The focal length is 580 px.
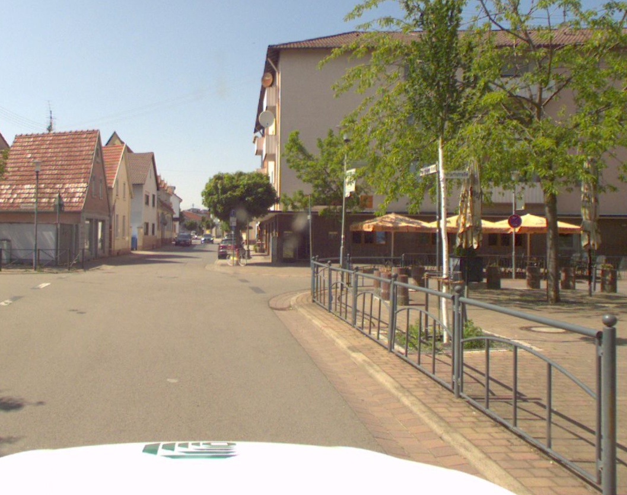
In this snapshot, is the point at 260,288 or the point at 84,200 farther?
the point at 84,200

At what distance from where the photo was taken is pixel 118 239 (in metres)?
38.0

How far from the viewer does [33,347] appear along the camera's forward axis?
305 inches

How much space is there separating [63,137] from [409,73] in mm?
29000

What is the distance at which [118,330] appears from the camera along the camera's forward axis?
9156mm

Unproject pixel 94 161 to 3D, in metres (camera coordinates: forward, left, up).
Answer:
(31.18, 12.84, 4.90)

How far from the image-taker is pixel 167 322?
394 inches

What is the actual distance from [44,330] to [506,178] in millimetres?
14430

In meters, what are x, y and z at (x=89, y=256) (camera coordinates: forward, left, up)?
(30.14, 12.66, -0.54)

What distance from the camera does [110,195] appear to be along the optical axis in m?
35.8

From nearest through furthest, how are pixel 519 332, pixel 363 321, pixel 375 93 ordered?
pixel 519 332 → pixel 363 321 → pixel 375 93

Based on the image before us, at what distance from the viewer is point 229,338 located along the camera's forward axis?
8721 mm

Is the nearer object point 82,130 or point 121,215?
point 82,130

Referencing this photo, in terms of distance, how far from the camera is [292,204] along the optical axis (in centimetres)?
2851

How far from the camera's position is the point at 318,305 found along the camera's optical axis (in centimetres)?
1297

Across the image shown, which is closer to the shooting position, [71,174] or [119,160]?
[71,174]

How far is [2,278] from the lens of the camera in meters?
18.2

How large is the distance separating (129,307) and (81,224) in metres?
18.9

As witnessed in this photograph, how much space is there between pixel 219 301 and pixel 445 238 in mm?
6603

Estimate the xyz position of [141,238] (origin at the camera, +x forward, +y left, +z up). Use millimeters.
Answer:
(47620, 15205, 745)

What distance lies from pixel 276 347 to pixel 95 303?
6407mm

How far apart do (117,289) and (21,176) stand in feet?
65.2

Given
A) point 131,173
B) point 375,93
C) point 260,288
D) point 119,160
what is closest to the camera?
point 375,93
